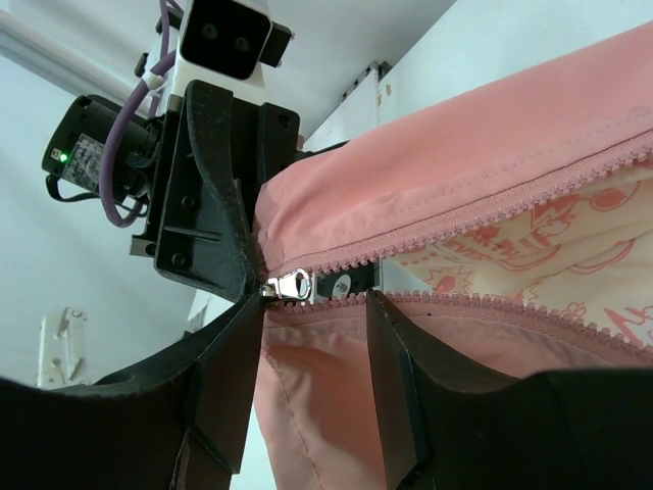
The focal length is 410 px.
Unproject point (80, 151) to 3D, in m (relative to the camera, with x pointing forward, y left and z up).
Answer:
(0.248, 0.154, 0.060)

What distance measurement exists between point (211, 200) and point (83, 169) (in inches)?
4.62

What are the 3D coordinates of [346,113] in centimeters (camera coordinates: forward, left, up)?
(65.4, -2.9, 21.8)

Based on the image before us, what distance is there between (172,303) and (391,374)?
1.246 metres

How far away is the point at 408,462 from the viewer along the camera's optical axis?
0.075 m

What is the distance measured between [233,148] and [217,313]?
1.902 feet

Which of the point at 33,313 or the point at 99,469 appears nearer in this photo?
the point at 99,469

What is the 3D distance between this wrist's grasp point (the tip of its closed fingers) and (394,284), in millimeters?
223

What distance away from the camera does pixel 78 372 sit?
765 mm

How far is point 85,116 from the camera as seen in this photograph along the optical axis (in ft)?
0.809

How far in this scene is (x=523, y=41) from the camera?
360 millimetres

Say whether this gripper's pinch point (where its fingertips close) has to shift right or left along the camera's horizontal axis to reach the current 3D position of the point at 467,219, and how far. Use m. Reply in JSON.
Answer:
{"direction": "right", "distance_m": 0.050}

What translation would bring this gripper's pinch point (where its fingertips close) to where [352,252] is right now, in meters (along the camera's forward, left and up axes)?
(-0.010, -0.013, 0.018)

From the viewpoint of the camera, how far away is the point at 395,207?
0.453ft

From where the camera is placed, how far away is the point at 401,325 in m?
0.106

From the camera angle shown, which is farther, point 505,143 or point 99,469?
point 505,143

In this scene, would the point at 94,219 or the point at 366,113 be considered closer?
the point at 366,113

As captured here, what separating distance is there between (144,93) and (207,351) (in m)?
0.205

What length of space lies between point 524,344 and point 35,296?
1318 millimetres

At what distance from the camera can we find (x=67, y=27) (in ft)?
2.148

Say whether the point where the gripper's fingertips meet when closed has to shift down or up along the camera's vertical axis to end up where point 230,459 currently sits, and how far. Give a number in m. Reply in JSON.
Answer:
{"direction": "down", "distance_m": 0.034}

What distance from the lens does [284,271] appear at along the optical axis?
0.493 ft

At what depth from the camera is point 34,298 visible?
111.5 cm

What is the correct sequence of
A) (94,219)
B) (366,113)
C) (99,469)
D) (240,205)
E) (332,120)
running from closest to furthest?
1. (99,469)
2. (240,205)
3. (366,113)
4. (332,120)
5. (94,219)

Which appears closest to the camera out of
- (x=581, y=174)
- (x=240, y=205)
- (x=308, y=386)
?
(x=581, y=174)

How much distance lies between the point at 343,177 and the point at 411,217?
35 millimetres

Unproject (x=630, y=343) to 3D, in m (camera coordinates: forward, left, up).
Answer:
(0.177, -0.134, -0.042)
